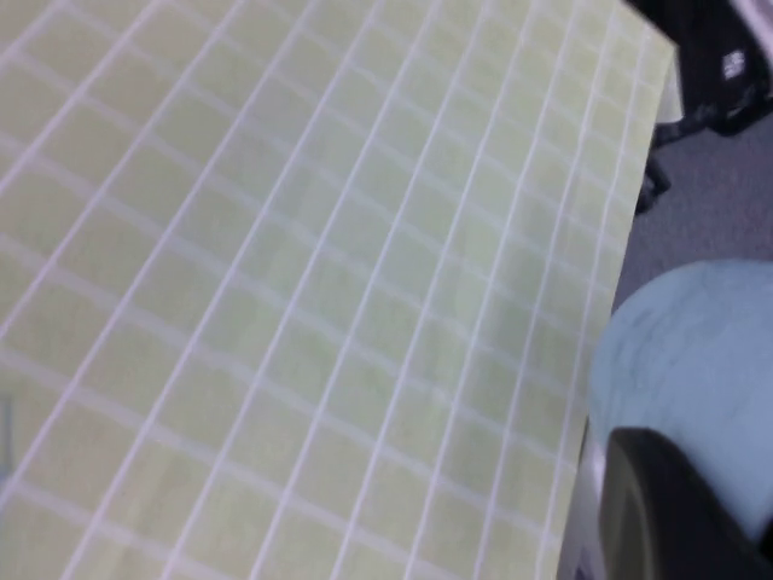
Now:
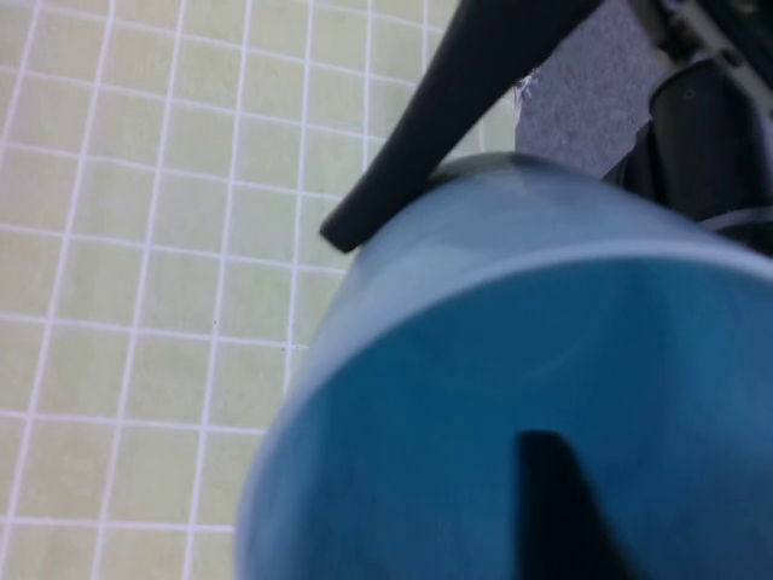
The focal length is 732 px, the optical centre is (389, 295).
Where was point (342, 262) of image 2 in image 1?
[461, 319]
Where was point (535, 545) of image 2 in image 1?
on the gripper
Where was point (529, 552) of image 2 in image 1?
on the gripper
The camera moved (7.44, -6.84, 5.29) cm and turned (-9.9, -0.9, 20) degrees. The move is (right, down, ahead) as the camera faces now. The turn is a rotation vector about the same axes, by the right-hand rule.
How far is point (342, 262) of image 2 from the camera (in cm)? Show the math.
In image 1: (461, 319)
Lens distortion: small
Without the rotation = (461, 319) rotated by (9.9, 0.9, -20) degrees = (455, 166)
Parallax in x = 455 - 342 = 113 px
Pixels from centre = 455 - 389 = 66 px
Depth = (focal length × move right - pixels from centre × move ahead) / parallax = (732 × 7.44 - 66 × 5.29) / 113 = (5446.08 - 349.14) / 113 = 5096.94 / 113 = 45.1 cm
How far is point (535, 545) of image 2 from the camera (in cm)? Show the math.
In image 1: it moves with the camera, so can't triangulate
Depth ≈ 8.0 cm
